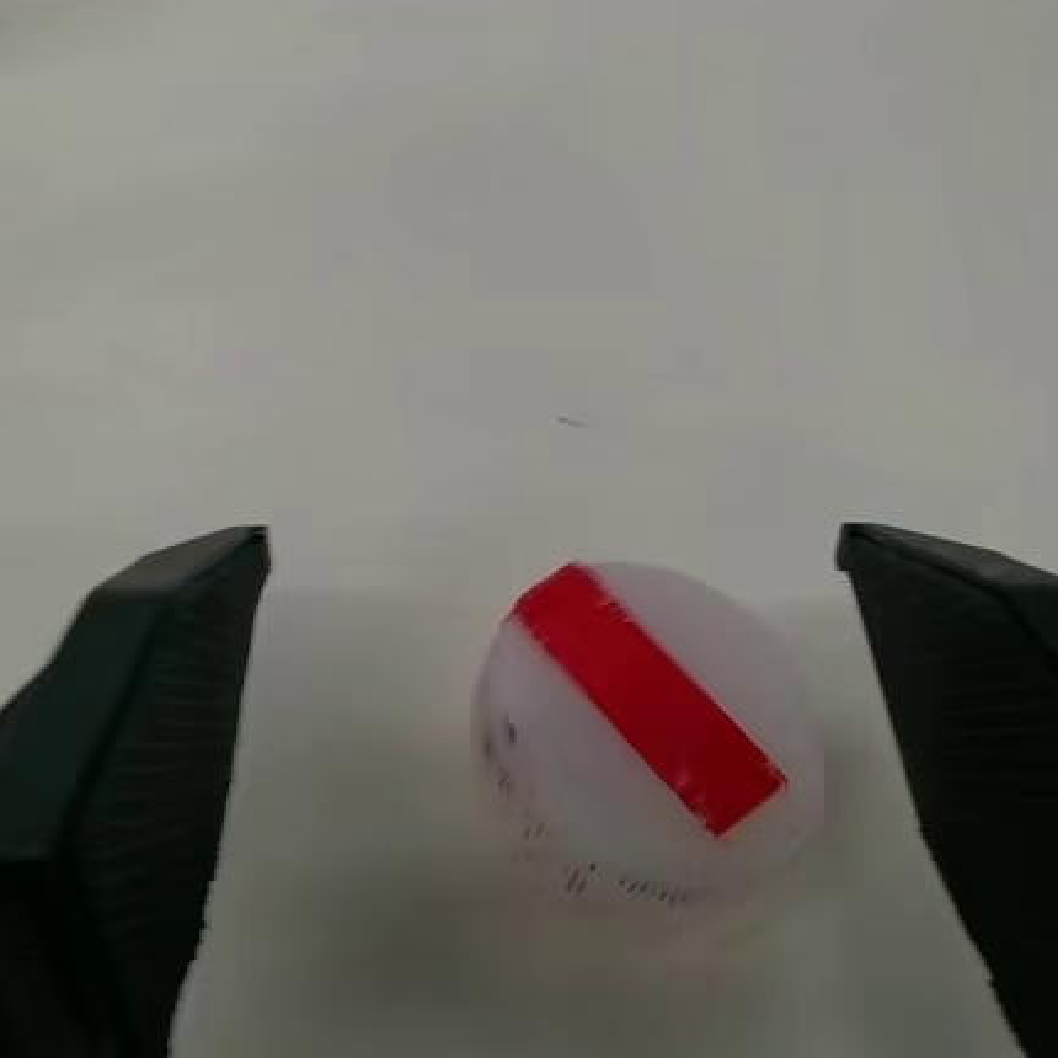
More than 74 mm wide: is that true of the cap?

no

